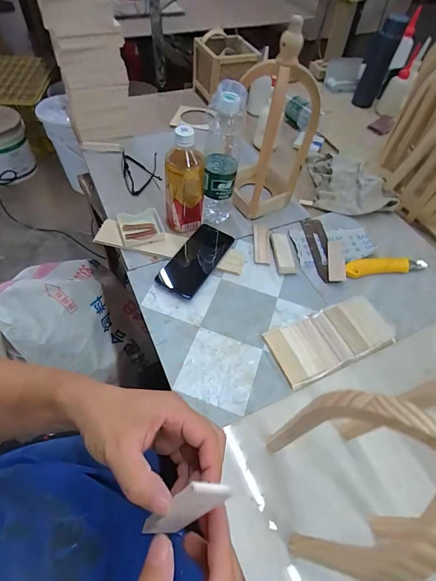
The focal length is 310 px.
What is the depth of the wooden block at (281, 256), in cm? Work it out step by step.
Edges: (278, 233), (288, 274)
Physical size parallel to the image plane ~ 8.2 cm
Size in pixels = sqrt((288 - 278)**2 + (274 - 233)**2) = 42 px
Depth = focal length * physical size / size in pixels = 310 * 8.2 / 42 = 60.5 cm
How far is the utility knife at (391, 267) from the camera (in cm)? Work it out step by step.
Edges: (345, 270), (425, 261)
Physical size parallel to the image plane ~ 15.7 cm
Size in pixels = sqrt((425 - 345)**2 + (270 - 261)**2) = 81 px
Depth = focal length * physical size / size in pixels = 310 * 15.7 / 81 = 60.1 cm
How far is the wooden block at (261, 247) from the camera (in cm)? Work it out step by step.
Edges: (260, 224), (262, 264)
Physical size parallel to the image plane ~ 7.9 cm
Size in pixels = sqrt((262 - 260)**2 + (264 - 224)**2) = 40 px
Depth = focal length * physical size / size in pixels = 310 * 7.9 / 40 = 61.2 cm
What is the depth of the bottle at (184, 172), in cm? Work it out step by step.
Edges: (183, 124), (183, 233)
Physical size parallel to the image plane ~ 19.7 cm
Size in pixels = 233 - 124 = 109 px
Depth = focal length * physical size / size in pixels = 310 * 19.7 / 109 = 56.0 cm
